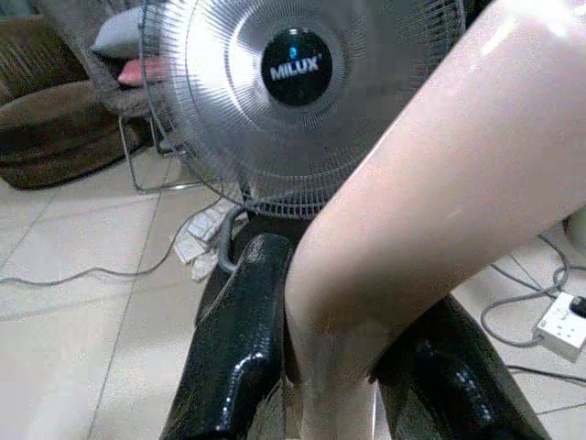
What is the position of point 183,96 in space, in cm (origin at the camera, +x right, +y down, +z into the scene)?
(-16.6, -17.9, 55.4)

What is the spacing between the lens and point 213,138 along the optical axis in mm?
585

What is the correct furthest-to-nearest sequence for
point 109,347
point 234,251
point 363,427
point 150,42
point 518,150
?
point 109,347 → point 234,251 → point 150,42 → point 363,427 → point 518,150

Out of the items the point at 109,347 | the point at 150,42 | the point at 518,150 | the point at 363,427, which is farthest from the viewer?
the point at 109,347

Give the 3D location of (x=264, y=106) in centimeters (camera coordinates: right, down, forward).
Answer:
(-4.5, -16.2, 54.9)

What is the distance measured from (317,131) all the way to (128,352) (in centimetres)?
77.5

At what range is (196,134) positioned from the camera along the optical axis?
581 millimetres

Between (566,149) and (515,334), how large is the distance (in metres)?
0.94

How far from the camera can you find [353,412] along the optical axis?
8.0 centimetres

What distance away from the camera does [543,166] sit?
61mm

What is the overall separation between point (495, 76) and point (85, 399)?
1077 mm

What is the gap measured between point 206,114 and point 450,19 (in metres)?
0.37

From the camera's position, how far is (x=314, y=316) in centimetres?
6.1

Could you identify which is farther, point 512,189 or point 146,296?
point 146,296

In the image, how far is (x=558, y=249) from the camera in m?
1.00

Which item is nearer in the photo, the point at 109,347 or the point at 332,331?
the point at 332,331

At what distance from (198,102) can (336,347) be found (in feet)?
1.82

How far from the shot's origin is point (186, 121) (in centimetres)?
57.2

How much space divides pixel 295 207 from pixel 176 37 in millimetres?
313

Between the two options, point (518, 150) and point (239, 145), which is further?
point (239, 145)

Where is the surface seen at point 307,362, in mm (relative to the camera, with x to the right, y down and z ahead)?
(2, 27, 68)

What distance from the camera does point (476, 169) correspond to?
63mm

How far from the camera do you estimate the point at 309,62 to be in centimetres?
51.1
